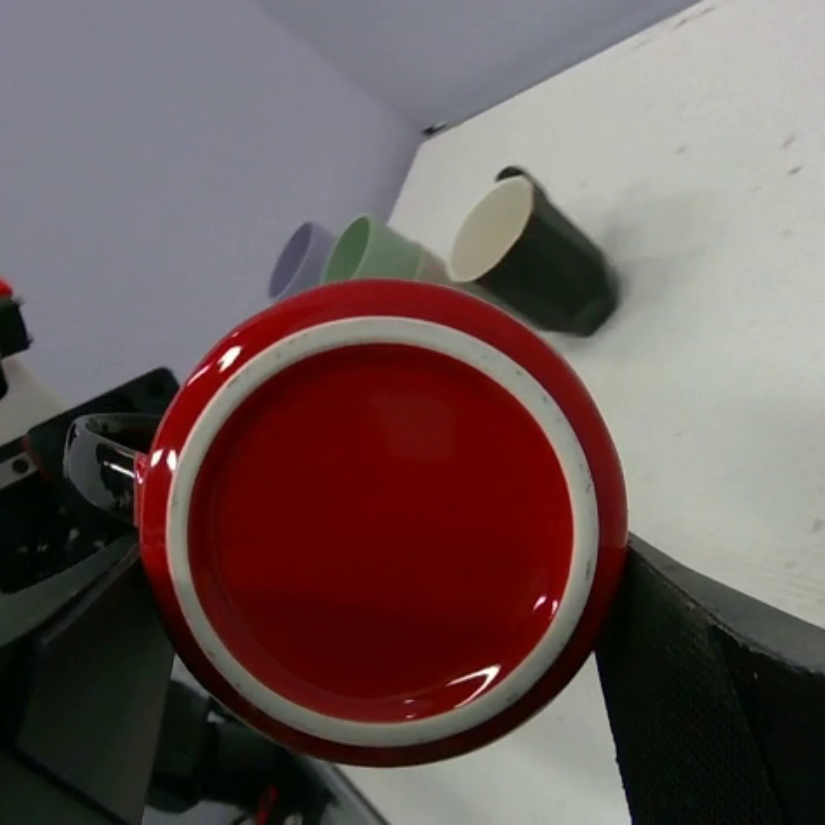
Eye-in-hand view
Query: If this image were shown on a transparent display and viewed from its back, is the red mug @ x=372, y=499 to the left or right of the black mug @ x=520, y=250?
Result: Right.
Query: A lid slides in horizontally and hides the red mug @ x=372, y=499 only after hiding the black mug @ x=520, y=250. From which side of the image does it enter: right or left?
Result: Right.
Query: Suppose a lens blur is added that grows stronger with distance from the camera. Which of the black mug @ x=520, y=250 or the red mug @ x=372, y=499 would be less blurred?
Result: The red mug.
